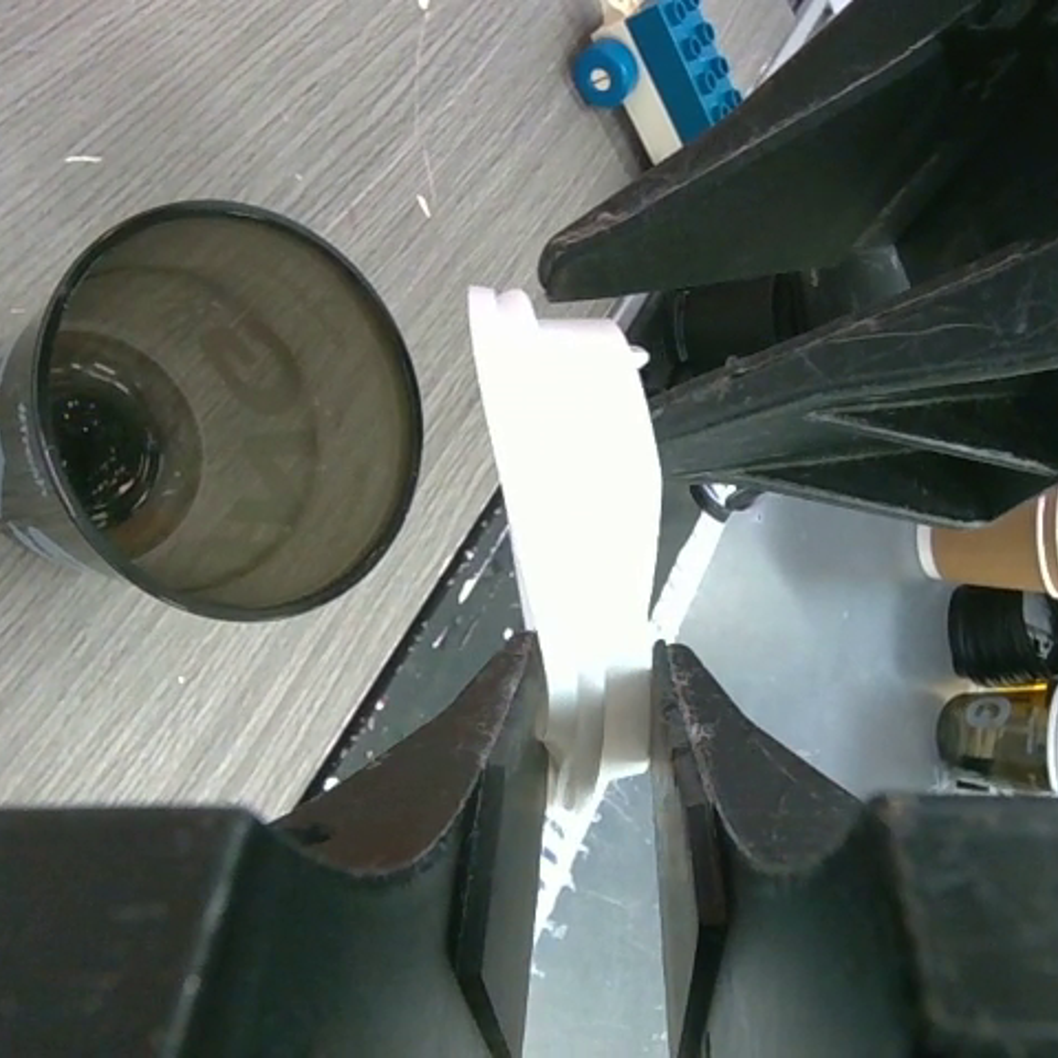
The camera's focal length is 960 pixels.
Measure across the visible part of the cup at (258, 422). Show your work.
Real span ≈ 8.8 cm
Edges: (23, 334), (415, 481)
Apparent span = sqrt((415 - 23)^2 + (481 - 334)^2) = 419 px
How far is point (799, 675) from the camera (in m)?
0.570
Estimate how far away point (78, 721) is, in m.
0.259
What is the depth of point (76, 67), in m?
0.264
